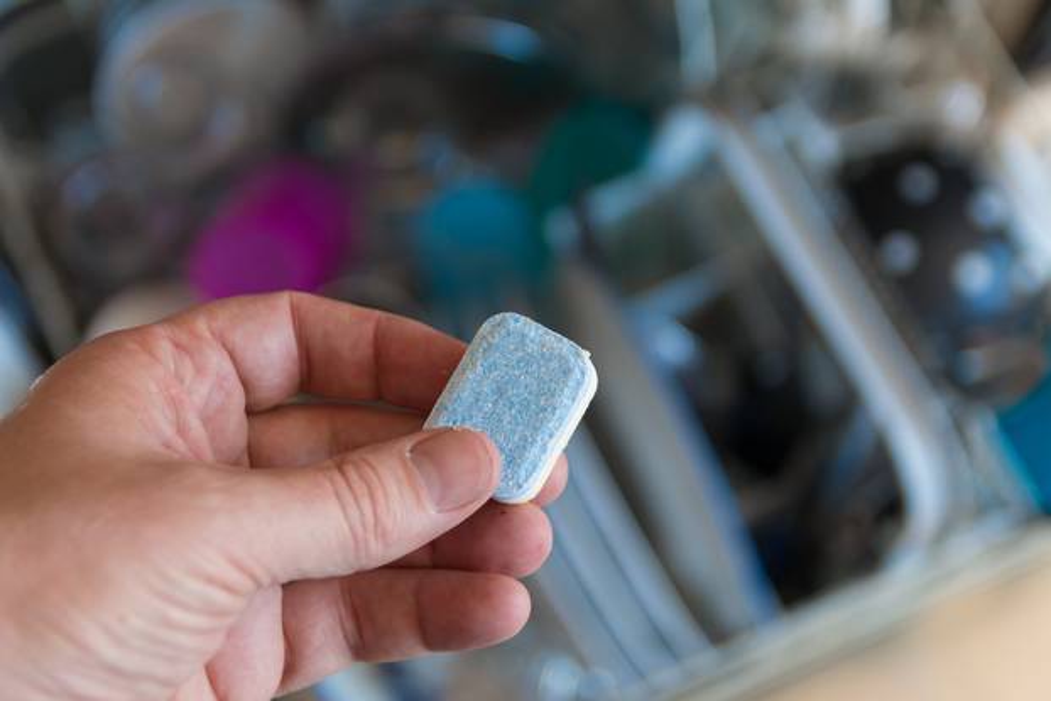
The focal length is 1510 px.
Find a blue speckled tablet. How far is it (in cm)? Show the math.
Location: (519, 397)
Edges: (519, 315), (519, 502)
Apparent size = 502 - 315 = 187 px
Real size: about 4.1 cm
Depth = focal length * real size / apparent size = 1510 * 4.1 / 187 = 33.1 cm
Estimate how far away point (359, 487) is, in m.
0.305
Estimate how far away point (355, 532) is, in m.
0.307
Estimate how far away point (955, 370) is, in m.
0.492
